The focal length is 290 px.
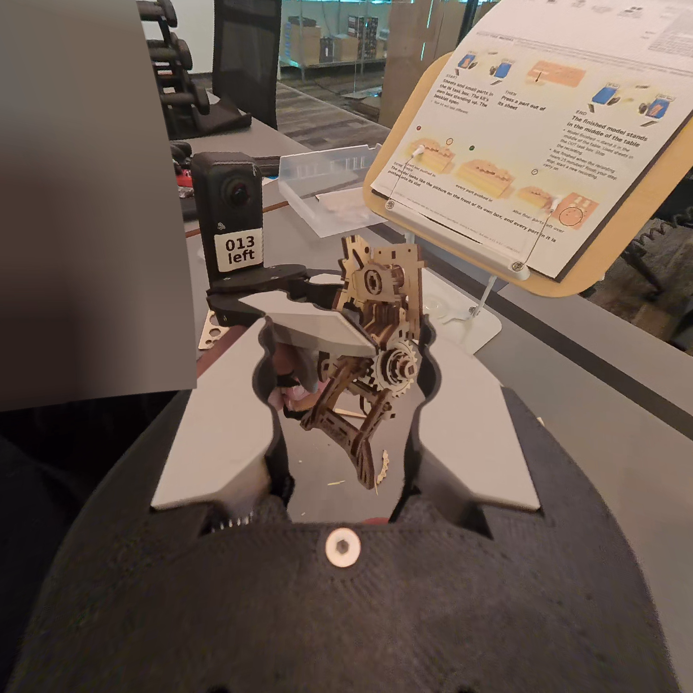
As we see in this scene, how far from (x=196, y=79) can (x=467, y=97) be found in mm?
5191

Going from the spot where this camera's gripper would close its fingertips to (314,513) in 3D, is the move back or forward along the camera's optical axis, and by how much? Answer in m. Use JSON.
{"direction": "forward", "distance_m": 0.174}

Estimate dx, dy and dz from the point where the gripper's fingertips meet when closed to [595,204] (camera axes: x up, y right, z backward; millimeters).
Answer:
(144, 278, -173)

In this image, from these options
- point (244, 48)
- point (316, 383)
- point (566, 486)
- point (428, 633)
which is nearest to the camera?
point (428, 633)

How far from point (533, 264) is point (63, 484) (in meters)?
0.538

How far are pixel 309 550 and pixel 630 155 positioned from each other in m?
0.474

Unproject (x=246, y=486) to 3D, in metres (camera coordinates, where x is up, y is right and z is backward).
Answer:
(-0.031, -0.023, -0.065)

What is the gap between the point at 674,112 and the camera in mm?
299

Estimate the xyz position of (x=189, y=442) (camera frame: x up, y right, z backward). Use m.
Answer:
(-0.024, -0.039, -0.072)

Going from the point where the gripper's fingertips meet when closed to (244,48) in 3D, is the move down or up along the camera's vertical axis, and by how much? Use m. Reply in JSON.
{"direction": "up", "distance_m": 1.293}

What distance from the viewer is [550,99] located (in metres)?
0.346

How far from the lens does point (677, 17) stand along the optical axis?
328 mm

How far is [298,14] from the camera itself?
3.735 m

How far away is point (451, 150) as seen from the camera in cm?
39.6

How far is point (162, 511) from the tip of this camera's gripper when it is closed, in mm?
112

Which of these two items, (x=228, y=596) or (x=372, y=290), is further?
(x=372, y=290)

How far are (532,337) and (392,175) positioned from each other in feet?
1.190

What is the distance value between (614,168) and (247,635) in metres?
0.477

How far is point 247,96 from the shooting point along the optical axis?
1.336 metres

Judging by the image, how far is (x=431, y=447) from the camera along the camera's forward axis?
71mm

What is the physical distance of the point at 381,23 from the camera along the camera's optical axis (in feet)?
13.705

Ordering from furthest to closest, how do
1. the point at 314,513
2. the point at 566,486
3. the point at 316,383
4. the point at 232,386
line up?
the point at 314,513, the point at 316,383, the point at 232,386, the point at 566,486

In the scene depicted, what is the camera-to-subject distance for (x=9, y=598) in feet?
0.583

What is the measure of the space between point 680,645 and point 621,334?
44.0 centimetres

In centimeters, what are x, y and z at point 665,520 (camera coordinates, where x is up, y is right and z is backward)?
(-20.5, 37.6, -34.3)

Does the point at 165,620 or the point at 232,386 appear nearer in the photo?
the point at 165,620

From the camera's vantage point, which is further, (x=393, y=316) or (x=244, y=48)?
(x=244, y=48)
